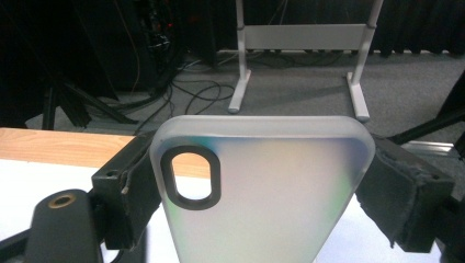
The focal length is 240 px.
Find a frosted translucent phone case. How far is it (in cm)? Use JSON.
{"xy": [290, 161], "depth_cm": 6.8}
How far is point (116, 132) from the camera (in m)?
1.434
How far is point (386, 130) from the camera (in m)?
1.269
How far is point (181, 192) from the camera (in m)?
0.340
